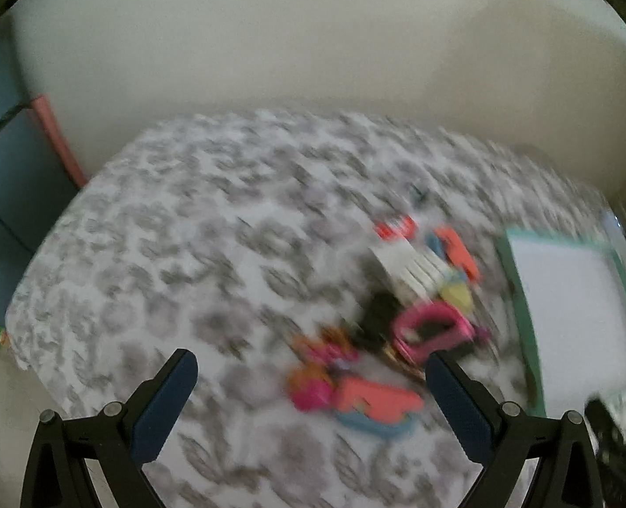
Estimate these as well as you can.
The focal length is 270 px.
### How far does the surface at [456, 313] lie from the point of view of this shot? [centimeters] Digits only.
19.3

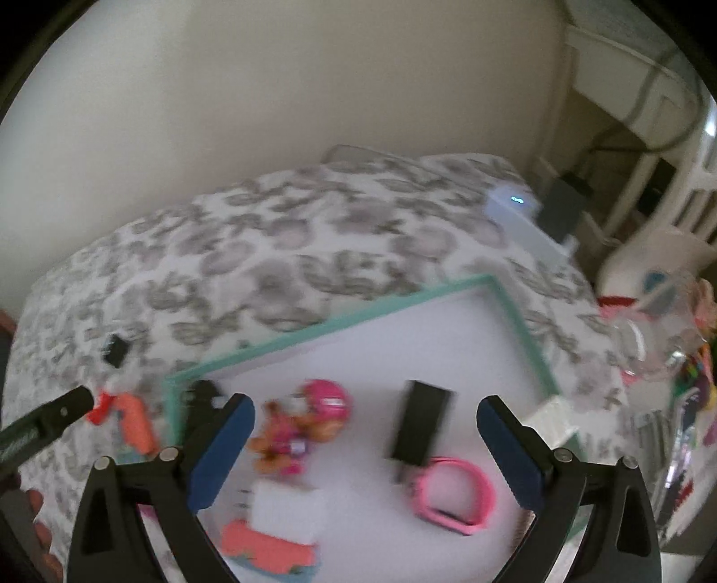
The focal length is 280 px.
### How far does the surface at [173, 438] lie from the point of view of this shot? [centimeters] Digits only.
16.5

